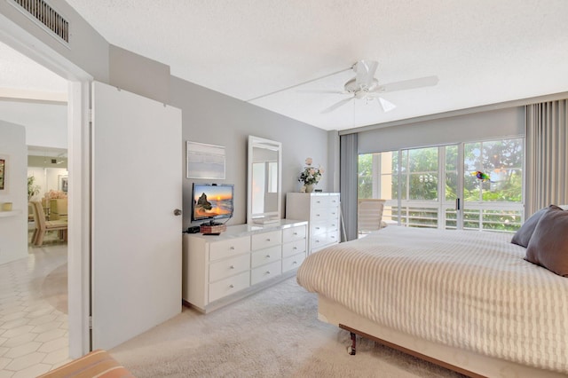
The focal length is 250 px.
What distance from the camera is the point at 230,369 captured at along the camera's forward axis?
69.3 inches

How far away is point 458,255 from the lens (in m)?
1.85

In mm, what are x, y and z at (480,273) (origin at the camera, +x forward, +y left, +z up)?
(1513, -1183, -510)

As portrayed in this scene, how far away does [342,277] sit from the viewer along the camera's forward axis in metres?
1.91

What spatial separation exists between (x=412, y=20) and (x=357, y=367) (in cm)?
254

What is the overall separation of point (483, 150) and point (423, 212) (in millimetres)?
1387

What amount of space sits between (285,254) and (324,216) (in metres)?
1.21

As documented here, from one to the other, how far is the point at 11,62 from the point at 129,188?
5.74 ft

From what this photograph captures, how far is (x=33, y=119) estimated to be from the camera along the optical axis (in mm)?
4289

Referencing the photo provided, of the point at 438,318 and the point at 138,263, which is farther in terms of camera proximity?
the point at 138,263

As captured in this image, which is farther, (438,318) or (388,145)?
(388,145)

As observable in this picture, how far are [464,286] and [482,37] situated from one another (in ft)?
6.43

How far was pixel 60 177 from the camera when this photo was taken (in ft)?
26.8

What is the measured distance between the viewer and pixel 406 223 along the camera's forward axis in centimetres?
492

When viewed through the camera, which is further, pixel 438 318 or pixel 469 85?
pixel 469 85

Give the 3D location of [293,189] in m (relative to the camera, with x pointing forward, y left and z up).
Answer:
(4.53, -0.17, -0.01)

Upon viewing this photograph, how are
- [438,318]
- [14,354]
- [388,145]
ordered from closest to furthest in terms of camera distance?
[438,318] → [14,354] → [388,145]

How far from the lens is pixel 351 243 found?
2.31 meters

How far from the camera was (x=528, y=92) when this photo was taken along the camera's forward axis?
3.23 m

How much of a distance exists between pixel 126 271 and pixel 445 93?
4092 millimetres

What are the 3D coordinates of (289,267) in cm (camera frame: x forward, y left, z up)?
(348, -8, -109)

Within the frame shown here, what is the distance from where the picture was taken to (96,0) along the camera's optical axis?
167 cm

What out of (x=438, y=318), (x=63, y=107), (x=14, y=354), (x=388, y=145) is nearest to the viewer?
(x=438, y=318)
